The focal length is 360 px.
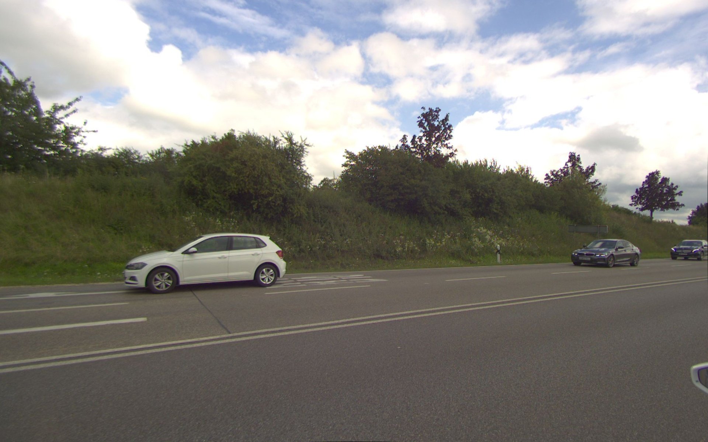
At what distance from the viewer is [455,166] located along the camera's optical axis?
27.9 meters

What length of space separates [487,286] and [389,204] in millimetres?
13466

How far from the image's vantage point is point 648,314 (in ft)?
21.9

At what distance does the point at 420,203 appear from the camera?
2343 centimetres

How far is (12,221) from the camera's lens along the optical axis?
43.7ft

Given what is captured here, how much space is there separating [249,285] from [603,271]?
13747 millimetres

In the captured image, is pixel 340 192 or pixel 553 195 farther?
pixel 553 195

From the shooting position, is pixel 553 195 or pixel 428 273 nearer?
pixel 428 273

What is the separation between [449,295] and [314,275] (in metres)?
4.93

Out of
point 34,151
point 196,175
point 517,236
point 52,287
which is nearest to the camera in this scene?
point 52,287

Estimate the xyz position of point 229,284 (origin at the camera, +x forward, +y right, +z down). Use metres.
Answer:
(9.72, -3.41, 1.56)

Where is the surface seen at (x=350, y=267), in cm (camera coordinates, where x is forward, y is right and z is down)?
(1545, -27, 178)

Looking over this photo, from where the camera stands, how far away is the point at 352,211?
21.7 metres

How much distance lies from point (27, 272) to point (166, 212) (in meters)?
5.48

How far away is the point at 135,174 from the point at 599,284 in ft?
74.6

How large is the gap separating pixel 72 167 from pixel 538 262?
25.4 m

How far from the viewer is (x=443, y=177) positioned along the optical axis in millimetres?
26404

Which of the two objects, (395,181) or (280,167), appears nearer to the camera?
(280,167)

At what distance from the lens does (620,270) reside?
603 inches

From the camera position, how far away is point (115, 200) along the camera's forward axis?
1609cm

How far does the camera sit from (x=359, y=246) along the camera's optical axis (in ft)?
62.6

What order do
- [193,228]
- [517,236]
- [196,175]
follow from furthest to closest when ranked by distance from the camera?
[517,236] → [196,175] → [193,228]

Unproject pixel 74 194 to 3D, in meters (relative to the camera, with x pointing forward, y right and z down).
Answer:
(15.55, -12.08, -1.21)
